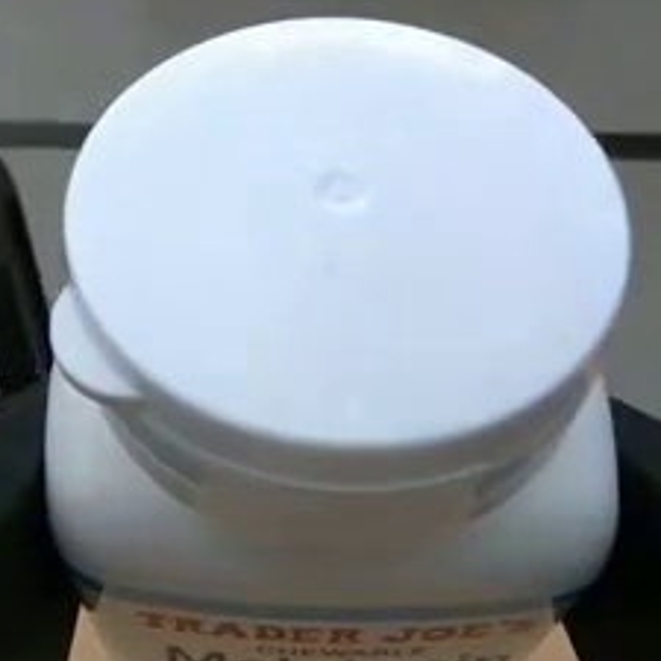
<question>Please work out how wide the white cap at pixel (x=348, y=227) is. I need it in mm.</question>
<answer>38 millimeters</answer>
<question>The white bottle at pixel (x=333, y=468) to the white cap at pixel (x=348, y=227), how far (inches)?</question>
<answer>0.6 inches</answer>
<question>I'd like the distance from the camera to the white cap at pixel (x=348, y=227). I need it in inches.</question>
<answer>2.6 inches</answer>
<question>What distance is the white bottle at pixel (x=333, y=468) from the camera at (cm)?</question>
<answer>6.1 centimeters</answer>
